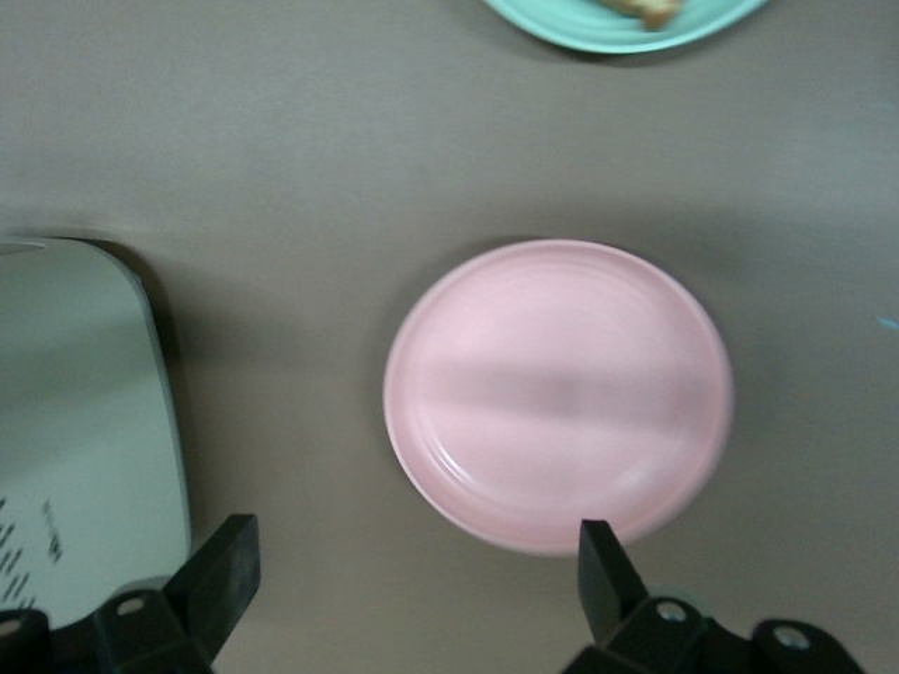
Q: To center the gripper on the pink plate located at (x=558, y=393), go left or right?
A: right
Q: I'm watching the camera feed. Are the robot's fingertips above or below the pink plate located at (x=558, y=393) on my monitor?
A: below
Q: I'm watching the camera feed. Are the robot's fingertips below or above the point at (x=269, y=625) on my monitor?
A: above
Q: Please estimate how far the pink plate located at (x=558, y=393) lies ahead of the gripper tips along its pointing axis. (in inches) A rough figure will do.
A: 7 inches
